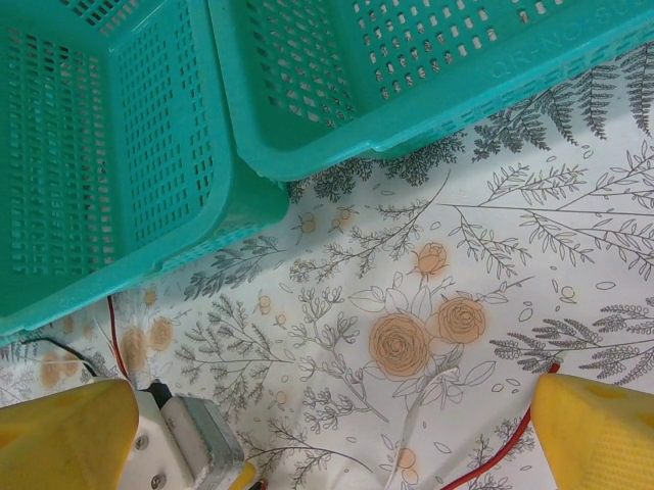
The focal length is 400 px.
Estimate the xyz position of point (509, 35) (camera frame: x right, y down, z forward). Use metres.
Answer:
(0.105, -0.123, 0.231)

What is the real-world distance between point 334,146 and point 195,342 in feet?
0.782

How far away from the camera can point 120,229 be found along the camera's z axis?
0.387m

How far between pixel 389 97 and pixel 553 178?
0.115 metres

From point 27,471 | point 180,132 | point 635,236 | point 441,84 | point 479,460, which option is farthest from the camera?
point 180,132

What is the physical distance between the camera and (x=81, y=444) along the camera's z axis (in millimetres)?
75

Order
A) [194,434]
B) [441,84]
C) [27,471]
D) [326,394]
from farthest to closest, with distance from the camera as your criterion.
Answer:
1. [326,394]
2. [194,434]
3. [441,84]
4. [27,471]

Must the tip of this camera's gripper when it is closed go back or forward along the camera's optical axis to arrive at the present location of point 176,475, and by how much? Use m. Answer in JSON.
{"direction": "forward", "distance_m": 0.067}

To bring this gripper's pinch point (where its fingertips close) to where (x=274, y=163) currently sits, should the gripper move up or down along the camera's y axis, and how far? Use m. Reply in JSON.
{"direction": "up", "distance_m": 0.071}

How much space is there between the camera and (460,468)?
21.8 centimetres

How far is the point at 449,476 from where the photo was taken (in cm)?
22.1

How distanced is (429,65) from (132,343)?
34.5 centimetres

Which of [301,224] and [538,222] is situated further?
[301,224]

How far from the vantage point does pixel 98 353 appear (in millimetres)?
396

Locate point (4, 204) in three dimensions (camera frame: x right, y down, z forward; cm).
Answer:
(-26.8, -3.3, 32.5)

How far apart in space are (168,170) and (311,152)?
0.257 meters

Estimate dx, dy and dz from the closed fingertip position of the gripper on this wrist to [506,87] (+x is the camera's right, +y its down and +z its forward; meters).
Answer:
(0.058, -0.088, 0.039)

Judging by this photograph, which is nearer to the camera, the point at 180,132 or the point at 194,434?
the point at 194,434

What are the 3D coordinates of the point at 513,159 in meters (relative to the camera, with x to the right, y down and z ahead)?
(0.104, -0.048, 0.225)

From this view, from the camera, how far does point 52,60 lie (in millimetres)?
400

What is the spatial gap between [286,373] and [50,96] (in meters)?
0.356

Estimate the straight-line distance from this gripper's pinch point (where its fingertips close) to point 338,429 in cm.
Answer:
18.4

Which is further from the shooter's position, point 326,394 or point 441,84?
point 326,394

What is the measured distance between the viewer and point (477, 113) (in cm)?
21.2

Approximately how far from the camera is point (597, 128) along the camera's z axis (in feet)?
0.676

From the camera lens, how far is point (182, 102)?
373 millimetres

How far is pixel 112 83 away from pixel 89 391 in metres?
0.451
